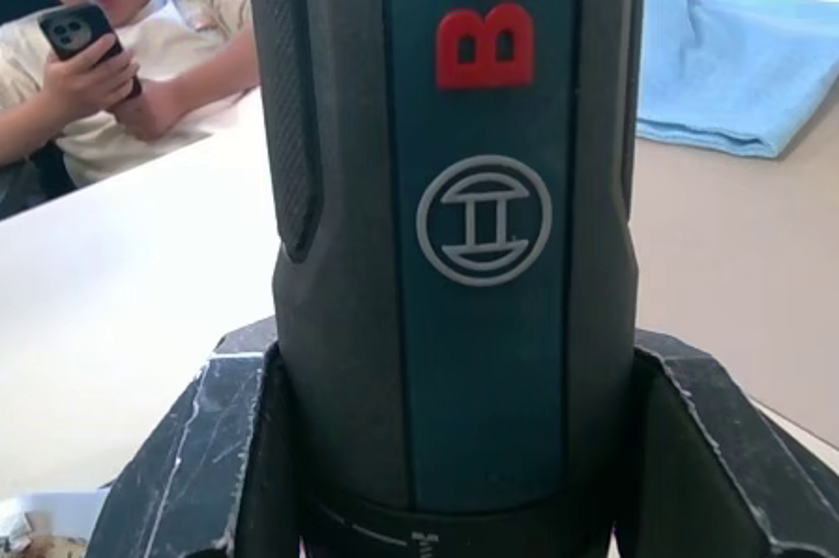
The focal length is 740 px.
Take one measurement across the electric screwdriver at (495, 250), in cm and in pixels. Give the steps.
Actual span ≈ 3.3 cm
Edges: (281, 250), (632, 250)
Apparent span = 632 - 281 = 351 px
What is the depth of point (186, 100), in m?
0.973
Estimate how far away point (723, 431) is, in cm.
6.5
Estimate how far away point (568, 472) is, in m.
0.074
